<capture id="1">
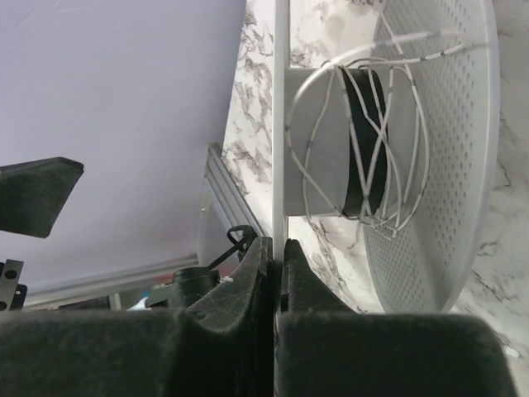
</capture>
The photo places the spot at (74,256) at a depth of 68.3 centimetres.
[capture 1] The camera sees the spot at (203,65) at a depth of 54.9 centimetres.
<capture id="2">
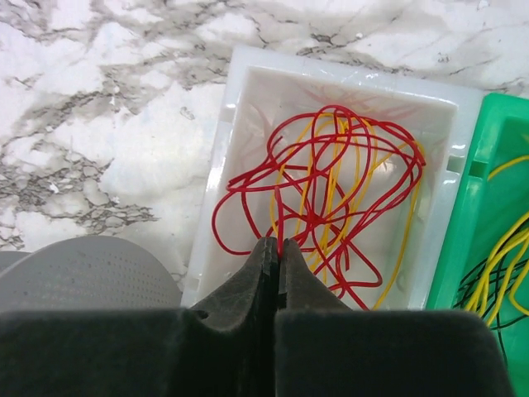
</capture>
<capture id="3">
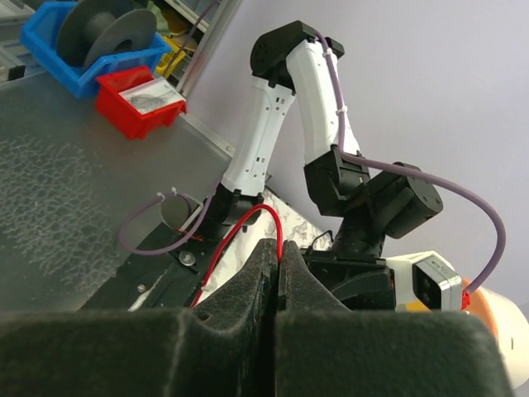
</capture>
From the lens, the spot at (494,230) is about 83.2 centimetres away.
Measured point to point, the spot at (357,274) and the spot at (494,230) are 70.0 centimetres apart.
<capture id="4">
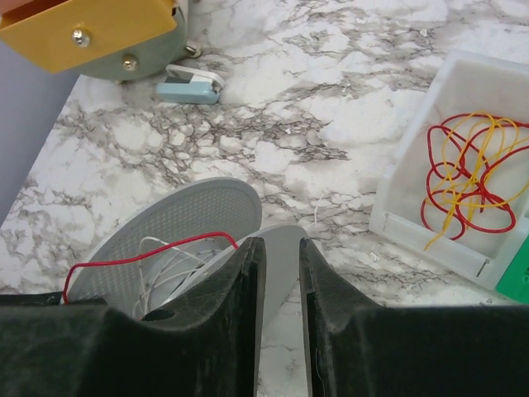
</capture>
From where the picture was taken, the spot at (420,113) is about 31.4 centimetres away.
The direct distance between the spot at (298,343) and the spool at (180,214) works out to 20.3 centimetres.
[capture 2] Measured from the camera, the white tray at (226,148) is 18.3 centimetres away.
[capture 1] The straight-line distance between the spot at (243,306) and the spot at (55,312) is 4.9 centimetres.
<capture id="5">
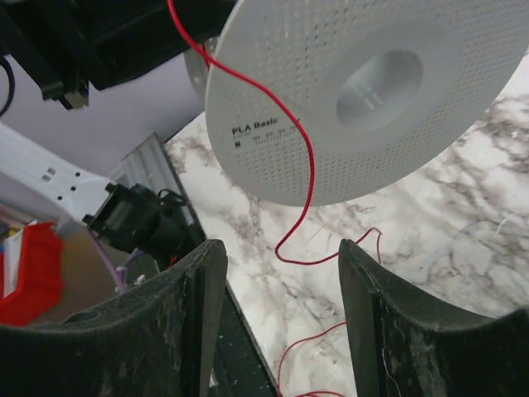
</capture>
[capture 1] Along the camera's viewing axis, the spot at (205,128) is 62.2 centimetres out.
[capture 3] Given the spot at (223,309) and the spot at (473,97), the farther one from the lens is the spot at (473,97).
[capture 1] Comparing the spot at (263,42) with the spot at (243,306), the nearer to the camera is the spot at (243,306).
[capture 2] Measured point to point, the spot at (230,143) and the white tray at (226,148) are 0.4 centimetres apart.
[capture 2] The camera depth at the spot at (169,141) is 27.5 centimetres.
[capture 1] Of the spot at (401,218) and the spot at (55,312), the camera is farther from the spot at (401,218).
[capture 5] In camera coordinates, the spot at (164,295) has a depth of 8.9 centimetres.
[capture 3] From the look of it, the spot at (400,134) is 79.0 centimetres from the camera.
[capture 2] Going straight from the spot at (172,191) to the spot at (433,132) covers 18.7 centimetres.
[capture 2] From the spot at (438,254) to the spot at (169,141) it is 20.3 centimetres.
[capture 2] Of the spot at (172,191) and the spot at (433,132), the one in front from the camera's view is the spot at (433,132).
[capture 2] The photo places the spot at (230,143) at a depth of 18.2 centimetres.
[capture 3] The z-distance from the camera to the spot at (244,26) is 78.4 centimetres.
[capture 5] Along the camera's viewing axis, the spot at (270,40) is 15.0 centimetres out.
